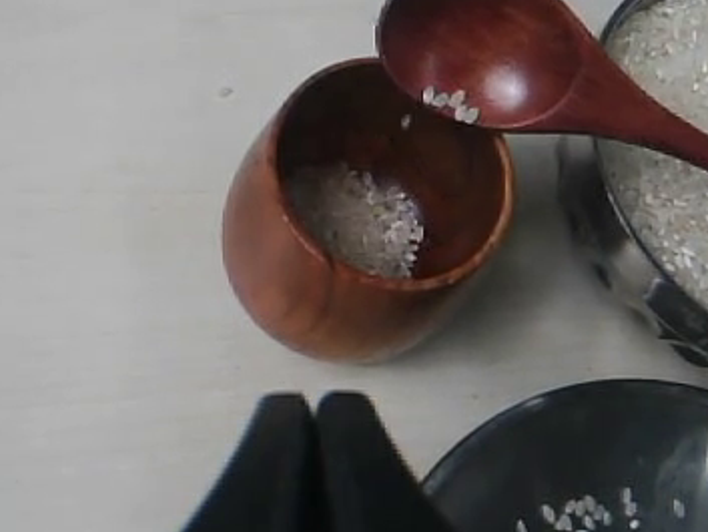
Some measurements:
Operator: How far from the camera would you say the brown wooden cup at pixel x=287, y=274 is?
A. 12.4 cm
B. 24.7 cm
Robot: B. 24.7 cm
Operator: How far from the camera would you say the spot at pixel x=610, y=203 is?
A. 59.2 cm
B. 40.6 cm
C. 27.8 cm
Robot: C. 27.8 cm
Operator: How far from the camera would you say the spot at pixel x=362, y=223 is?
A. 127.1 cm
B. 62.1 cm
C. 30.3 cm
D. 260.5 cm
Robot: C. 30.3 cm
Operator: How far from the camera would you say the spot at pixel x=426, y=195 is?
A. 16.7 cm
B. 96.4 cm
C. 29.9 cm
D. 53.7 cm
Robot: C. 29.9 cm
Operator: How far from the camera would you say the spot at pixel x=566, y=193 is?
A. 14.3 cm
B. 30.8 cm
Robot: B. 30.8 cm
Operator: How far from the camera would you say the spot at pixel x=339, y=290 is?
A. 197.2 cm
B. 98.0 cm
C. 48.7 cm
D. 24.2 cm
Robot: D. 24.2 cm
